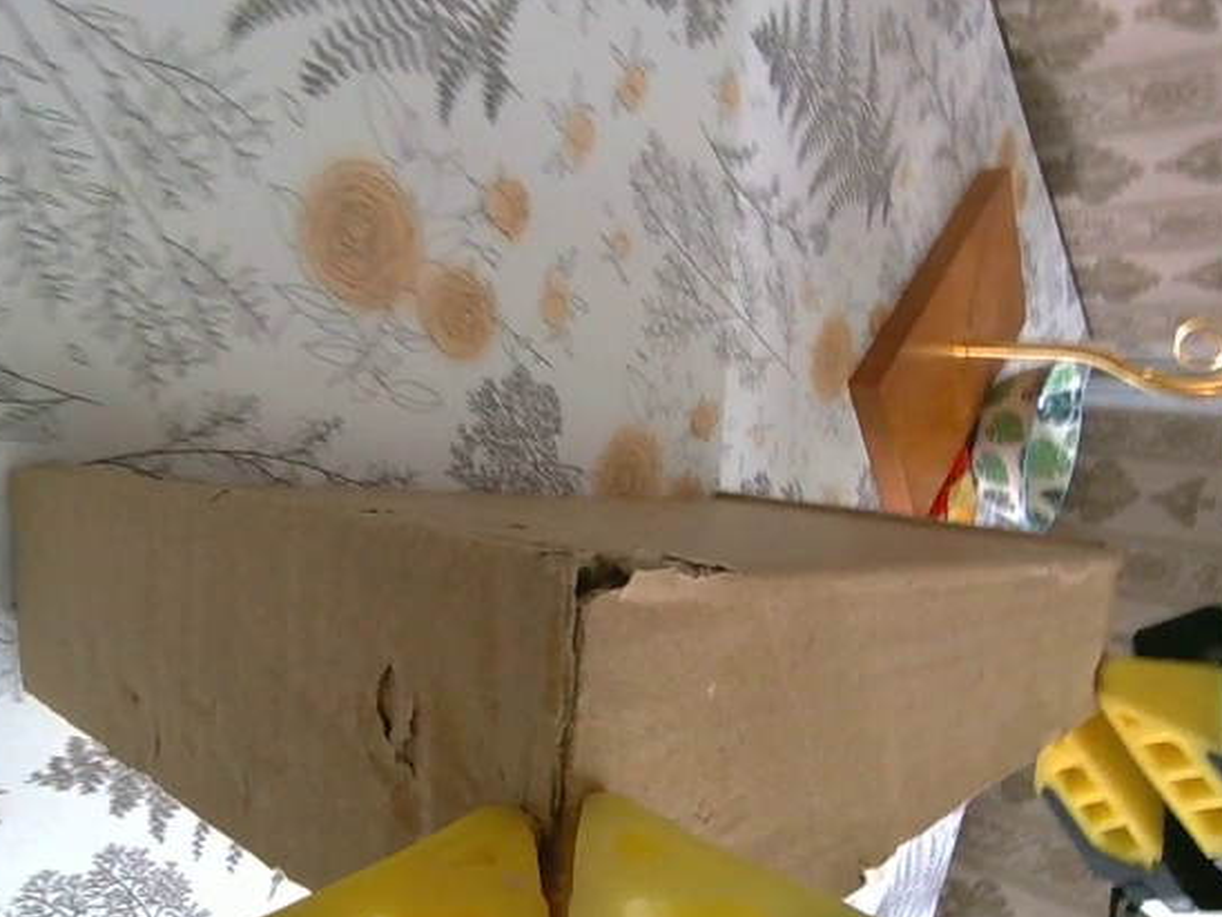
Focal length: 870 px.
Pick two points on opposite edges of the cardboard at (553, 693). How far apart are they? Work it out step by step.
Actual size ≈ 29.3 cm
Edge pixels: (24, 669), (1082, 718)
Apparent size = √((1082 - 24)² + (718 - 669)²) = 1059 px
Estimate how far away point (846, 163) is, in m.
0.432
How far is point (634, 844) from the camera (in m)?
0.081
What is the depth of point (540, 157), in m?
0.286
